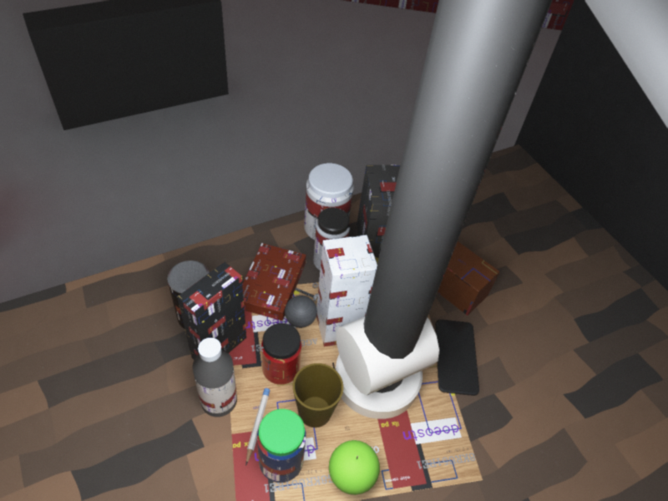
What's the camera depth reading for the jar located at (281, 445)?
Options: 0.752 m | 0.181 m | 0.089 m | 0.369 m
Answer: 0.752 m
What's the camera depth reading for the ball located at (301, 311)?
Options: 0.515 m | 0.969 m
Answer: 0.969 m
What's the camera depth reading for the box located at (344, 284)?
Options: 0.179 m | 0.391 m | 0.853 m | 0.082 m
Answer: 0.853 m
